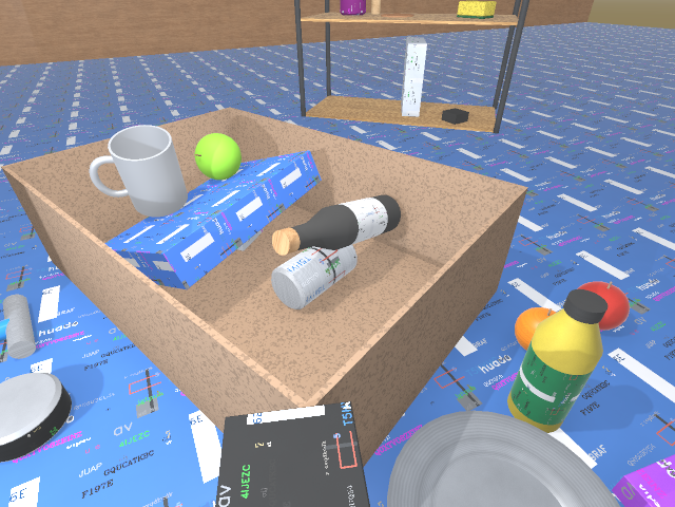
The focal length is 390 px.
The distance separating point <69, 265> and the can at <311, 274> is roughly 35.0 cm.
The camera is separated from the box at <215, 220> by 49.8 cm.
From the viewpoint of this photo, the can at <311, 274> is 52.1 cm away.
